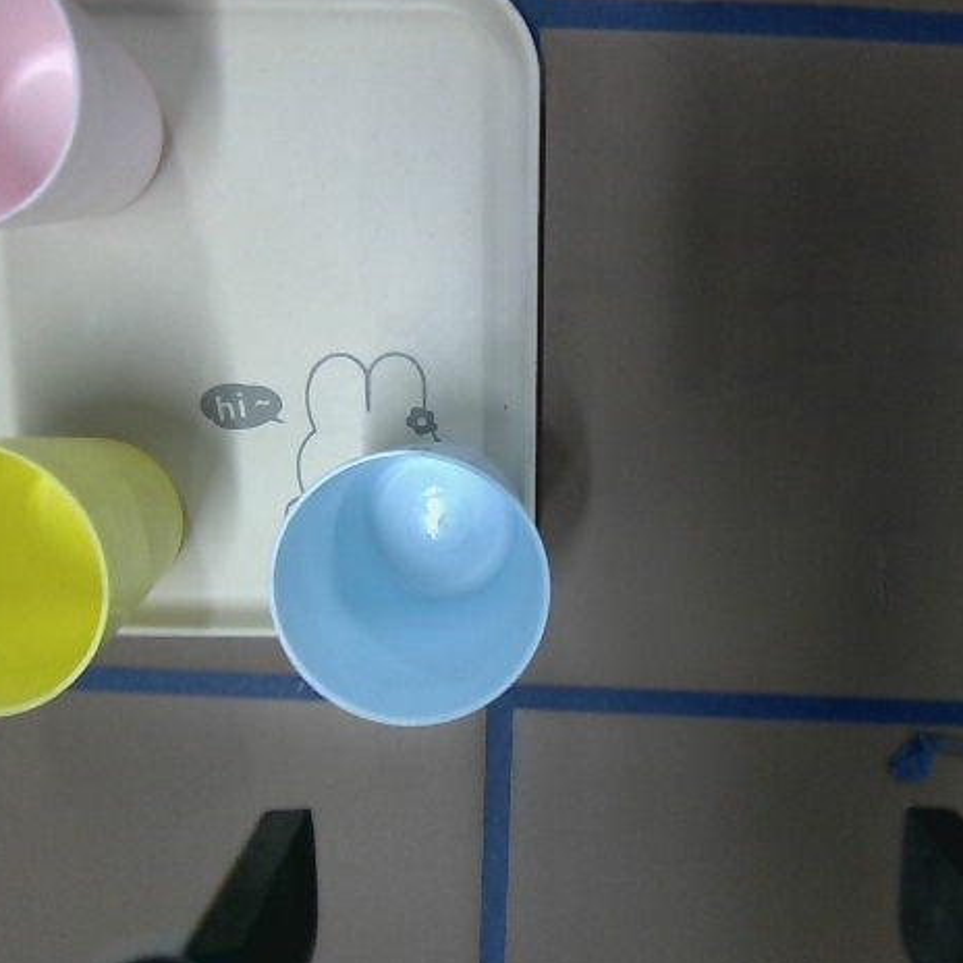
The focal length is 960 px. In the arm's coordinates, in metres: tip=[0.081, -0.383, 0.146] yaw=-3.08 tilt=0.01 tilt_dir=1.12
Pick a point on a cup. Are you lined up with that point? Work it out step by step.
Cup: pixel (19, 548)
Going straight down, the gripper lands at: (584, 573)
Offset right in the picture ~ -0.185 m
Offset up in the picture ~ 0.019 m
Picture right, in the arm's axes = (cos(yaw), sin(yaw)) = (cos(-3.08), sin(-3.08)) = (-0.998, -0.062)
Picture up, in the arm's axes = (-sin(yaw), cos(yaw)) = (0.062, -0.998)
Move = offset right * picture right + offset up * picture up = -0.185 * (-0.998, -0.062) + 0.019 * (0.062, -0.998) = (0.186, -0.007) m
New position = tip + move = (0.081, -0.383) + (0.186, -0.007) = (0.267, -0.390) m
Distance to move = sqrt(0.186**2 + (-0.007)**2) = 0.186 m
Lined up (within 0.02 m)? 0.186 >= 0.02, so no
